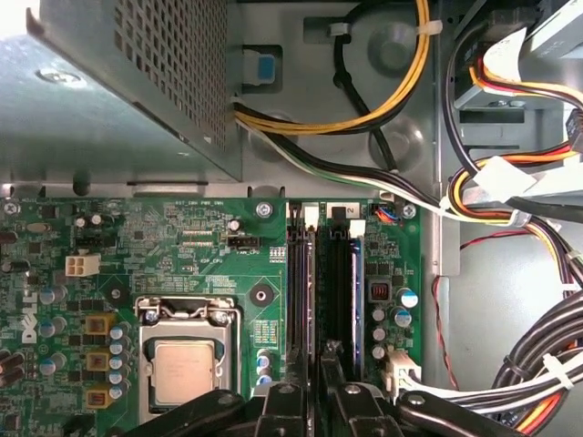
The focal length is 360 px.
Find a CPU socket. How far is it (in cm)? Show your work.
Location: (182, 364)
Endpoints: (139, 359), (240, 355)
Size in pixels = √((240 - 139)² + (359 - 355)²) = 101 px
Actual size ≈ 5.0 cm
Distance = focal length · actual size / size in pixels = 360 · 5.0 / 101 = 17.8 cm
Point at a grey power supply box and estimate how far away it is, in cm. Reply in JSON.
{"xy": [137, 82], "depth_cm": 7.0}
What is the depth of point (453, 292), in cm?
19.3
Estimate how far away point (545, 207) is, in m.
0.117
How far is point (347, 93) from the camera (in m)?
0.193
